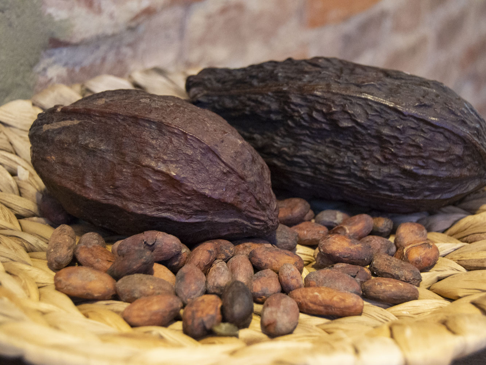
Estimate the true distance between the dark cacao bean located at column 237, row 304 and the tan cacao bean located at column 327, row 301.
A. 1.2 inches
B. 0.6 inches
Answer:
A.
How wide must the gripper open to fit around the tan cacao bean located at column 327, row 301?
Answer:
0.4 inches.
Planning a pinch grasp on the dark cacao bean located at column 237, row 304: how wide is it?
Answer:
0.4 inches.
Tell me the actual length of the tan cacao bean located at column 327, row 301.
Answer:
1.0 inches.
